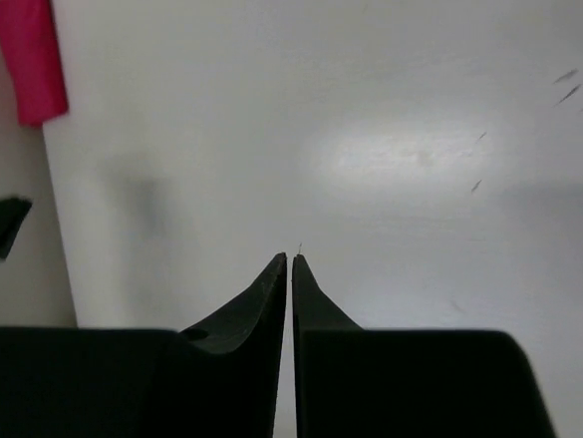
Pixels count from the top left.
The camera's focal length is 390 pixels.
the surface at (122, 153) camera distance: 569 millimetres
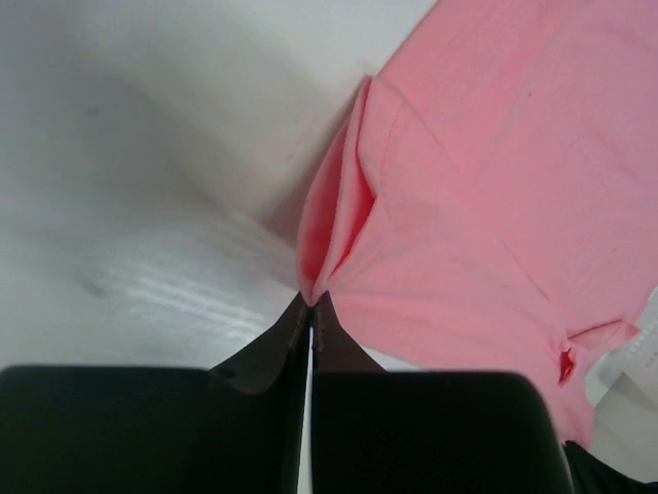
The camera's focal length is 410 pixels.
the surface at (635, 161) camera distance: 296 millimetres
